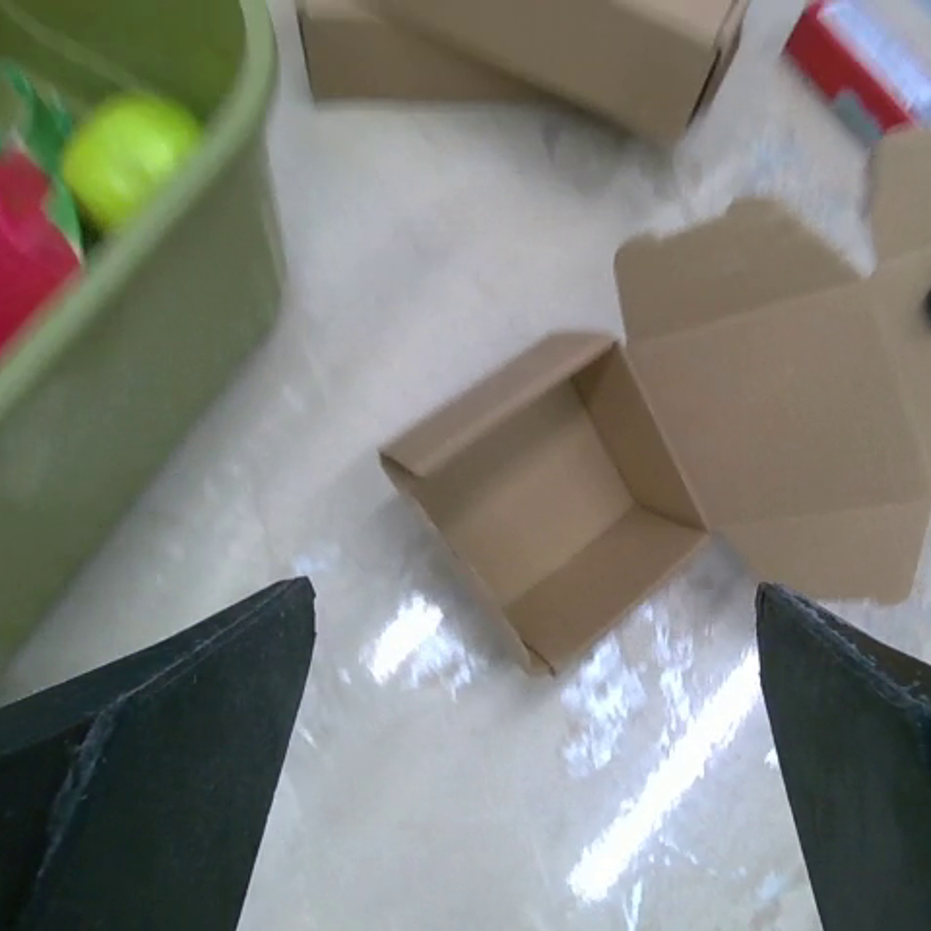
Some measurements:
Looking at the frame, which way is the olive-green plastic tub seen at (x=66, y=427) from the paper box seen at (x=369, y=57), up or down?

down

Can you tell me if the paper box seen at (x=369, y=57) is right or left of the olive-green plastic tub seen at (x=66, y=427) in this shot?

right

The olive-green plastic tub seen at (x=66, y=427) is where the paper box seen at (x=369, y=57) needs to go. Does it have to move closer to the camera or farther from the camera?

closer

